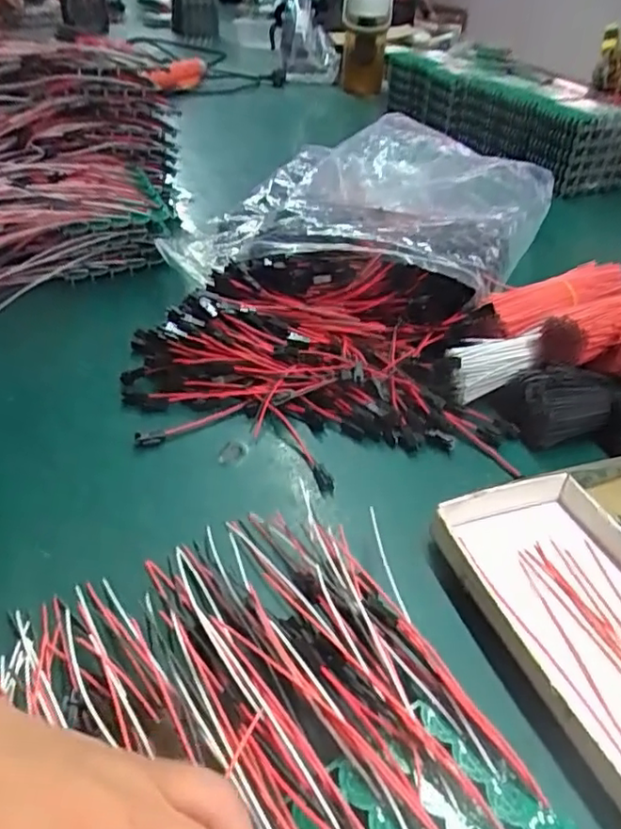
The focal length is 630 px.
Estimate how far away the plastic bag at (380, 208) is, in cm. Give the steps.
Edges: (158, 238), (531, 243)
Real span ≈ 36.2 cm
Apparent span = √((531 − 158)² + (243 − 238)²) = 373 px
Distance from the camera = focal length × real span / apparent span = 630 × 36.2 / 373 = 61.1 cm
